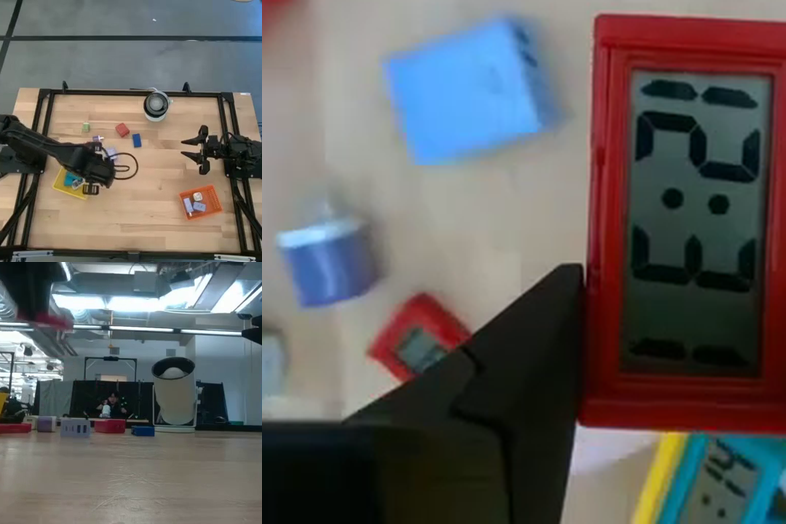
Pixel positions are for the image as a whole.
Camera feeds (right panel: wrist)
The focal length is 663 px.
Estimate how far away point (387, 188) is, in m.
0.296
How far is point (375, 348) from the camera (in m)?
0.292
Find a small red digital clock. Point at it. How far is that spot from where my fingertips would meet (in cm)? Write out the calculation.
Where the fingertips would meet: pixel (686, 295), depth: about 11.0 cm
Small red digital clock: pixel (705, 215), depth: about 9.9 cm
Ahead = object depth - fingertip depth = 9.9 - 11.0 = -1.1 cm
Right of the fingertips: about 0.2 cm
Down from the fingertips: about -1.4 cm
Straight-line distance = sqrt(ahead^2 + right^2 + down^2) = sqrt((-1.1)^2 + 0.2^2 + (-1.4)^2) = 1.8 cm
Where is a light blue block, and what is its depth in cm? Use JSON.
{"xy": [467, 90], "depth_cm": 25.2}
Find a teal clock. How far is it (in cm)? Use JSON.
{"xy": [719, 492], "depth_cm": 23.8}
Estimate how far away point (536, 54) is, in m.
0.262
